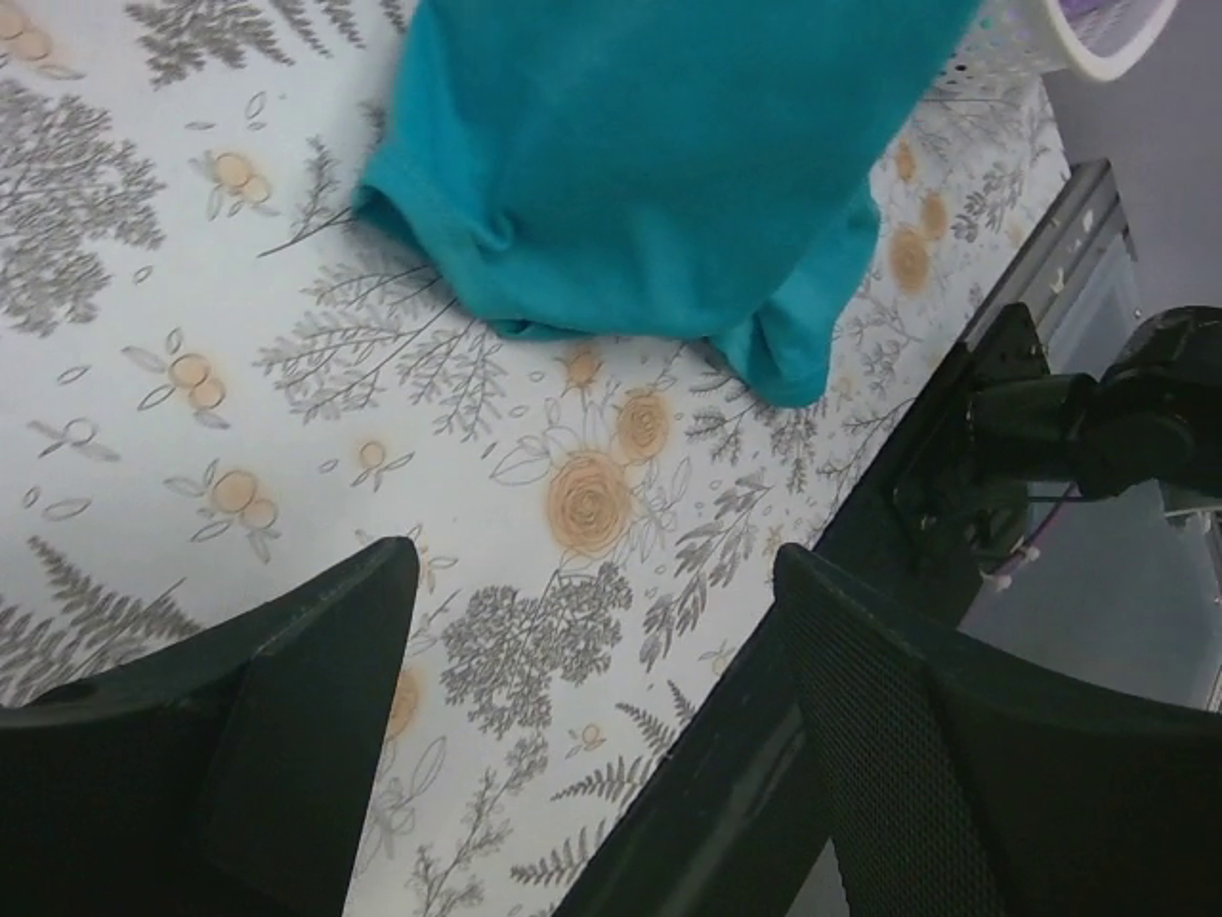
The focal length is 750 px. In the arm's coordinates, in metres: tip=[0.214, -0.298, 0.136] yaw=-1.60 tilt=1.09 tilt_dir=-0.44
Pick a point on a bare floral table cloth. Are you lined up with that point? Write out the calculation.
Bare floral table cloth: pixel (249, 390)
Where the gripper would land if it went straight down: (371, 538)
Offset right in the picture ≈ -0.039 m
Offset up in the picture ≈ 0.044 m
Picture right, in the arm's axes = (cos(yaw), sin(yaw)) = (cos(-1.60), sin(-1.60)) = (-0.029, -1.000)
Picture up, in the arm's axes = (-sin(yaw), cos(yaw)) = (1.000, -0.029)
Move = offset right × picture right + offset up × picture up = -0.039 × (-0.029, -1.000) + 0.044 × (1.000, -0.029) = (0.045, 0.038) m
Target = tip + move = (0.214, -0.298) + (0.045, 0.038) = (0.259, -0.260) m
Length of the move = √(0.045² + 0.038²) = 0.059 m
Lined up (within 0.02 m)? 0.059 ≥ 0.02, so no
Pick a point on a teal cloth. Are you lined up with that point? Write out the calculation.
Teal cloth: pixel (608, 167)
Where the gripper would land if it went straight down: (371, 538)
Offset right in the picture ≈ 0.044 m
Offset up in the picture ≈ 0.111 m
Picture right, in the arm's axes = (cos(yaw), sin(yaw)) = (cos(-1.60), sin(-1.60)) = (-0.029, -1.000)
Picture up, in the arm's axes = (-sin(yaw), cos(yaw)) = (1.000, -0.029)
Move = offset right × picture right + offset up × picture up = 0.044 × (-0.029, -1.000) + 0.111 × (1.000, -0.029) = (0.110, -0.047) m
Target = tip + move = (0.214, -0.298) + (0.110, -0.047) = (0.324, -0.345) m
Length of the move = √(0.110² + (-0.047)²) = 0.120 m
Lined up (within 0.02 m)? 0.120 ≥ 0.02, so no
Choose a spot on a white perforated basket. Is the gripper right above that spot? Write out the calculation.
White perforated basket: pixel (1020, 39)
Where the gripper would land if it went straight down: (371, 538)
Offset right in the picture ≈ 0.285 m
Offset up in the picture ≈ 0.242 m
Picture right, in the arm's axes = (cos(yaw), sin(yaw)) = (cos(-1.60), sin(-1.60)) = (-0.029, -1.000)
Picture up, in the arm's axes = (-sin(yaw), cos(yaw)) = (1.000, -0.029)
Move = offset right × picture right + offset up × picture up = 0.285 × (-0.029, -1.000) + 0.242 × (1.000, -0.029) = (0.234, -0.292) m
Target = tip + move = (0.214, -0.298) + (0.234, -0.292) = (0.448, -0.590) m
Length of the move = √(0.234² + (-0.292)²) = 0.374 m
Lined up (within 0.02 m)? 0.374 ≥ 0.02, so no
